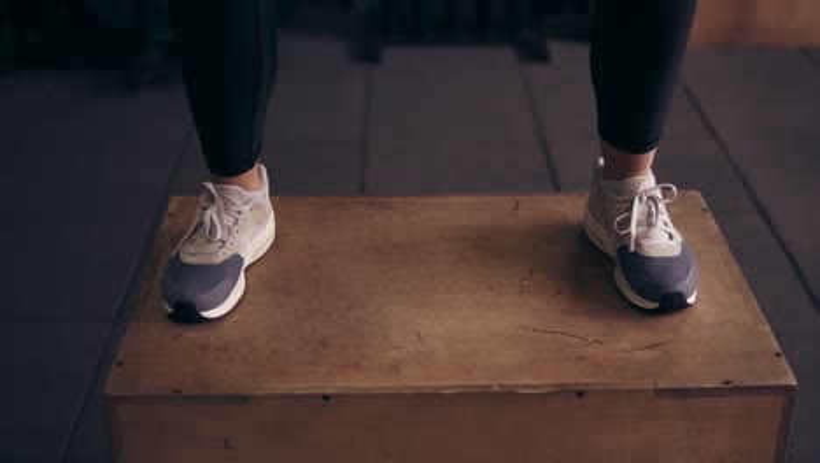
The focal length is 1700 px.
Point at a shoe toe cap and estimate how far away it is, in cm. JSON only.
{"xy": [200, 283], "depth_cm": 212.6}
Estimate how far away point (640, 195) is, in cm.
219.7
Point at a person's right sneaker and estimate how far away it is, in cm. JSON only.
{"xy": [218, 251], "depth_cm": 217.4}
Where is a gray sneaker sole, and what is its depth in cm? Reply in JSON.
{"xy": [628, 292], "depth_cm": 215.4}
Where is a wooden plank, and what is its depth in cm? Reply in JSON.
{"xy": [451, 314], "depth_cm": 214.1}
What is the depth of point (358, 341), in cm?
209.0
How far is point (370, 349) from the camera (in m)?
2.07
